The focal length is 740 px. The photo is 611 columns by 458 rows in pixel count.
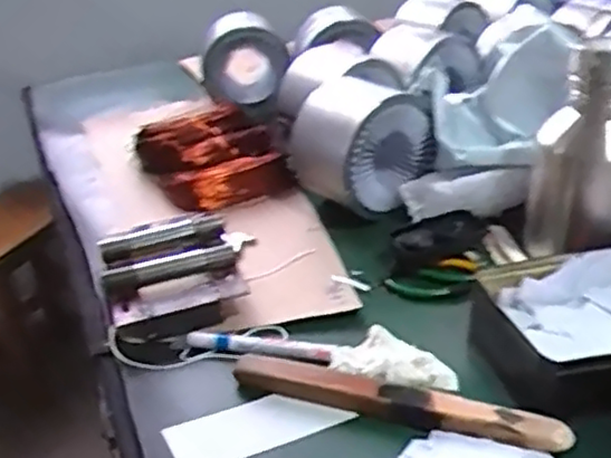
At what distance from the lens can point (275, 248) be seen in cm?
89.5

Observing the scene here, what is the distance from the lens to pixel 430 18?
4.340ft

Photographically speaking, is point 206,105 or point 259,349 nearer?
point 259,349

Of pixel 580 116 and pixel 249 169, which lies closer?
pixel 580 116

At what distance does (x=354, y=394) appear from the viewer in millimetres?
634

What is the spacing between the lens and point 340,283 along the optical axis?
801 mm

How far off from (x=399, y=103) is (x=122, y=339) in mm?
424

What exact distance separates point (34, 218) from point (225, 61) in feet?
2.374

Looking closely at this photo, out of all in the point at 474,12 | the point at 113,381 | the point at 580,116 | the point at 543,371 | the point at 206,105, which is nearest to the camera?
the point at 543,371

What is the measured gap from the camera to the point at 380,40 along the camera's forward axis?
1130mm

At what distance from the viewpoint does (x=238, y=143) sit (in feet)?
3.566

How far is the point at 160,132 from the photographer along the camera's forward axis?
1.113 metres

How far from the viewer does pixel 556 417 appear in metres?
0.599

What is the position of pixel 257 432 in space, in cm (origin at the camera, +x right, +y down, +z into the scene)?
(-4.0, 16.8, 61.2)

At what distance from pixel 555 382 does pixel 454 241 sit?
0.269 meters

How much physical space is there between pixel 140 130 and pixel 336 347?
57.9cm

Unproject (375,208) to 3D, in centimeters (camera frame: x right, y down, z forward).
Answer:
(8.8, -2.6, 92.8)

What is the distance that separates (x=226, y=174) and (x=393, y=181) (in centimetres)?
24.8

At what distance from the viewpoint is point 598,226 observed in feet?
2.514

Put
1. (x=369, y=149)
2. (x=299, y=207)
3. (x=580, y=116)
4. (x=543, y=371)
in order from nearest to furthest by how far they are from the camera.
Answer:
(x=543, y=371), (x=580, y=116), (x=369, y=149), (x=299, y=207)

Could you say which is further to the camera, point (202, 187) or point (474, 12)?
point (474, 12)

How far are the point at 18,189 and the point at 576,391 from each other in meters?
1.477

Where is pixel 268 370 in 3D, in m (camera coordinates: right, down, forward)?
(-0.033, 0.128, 0.669)
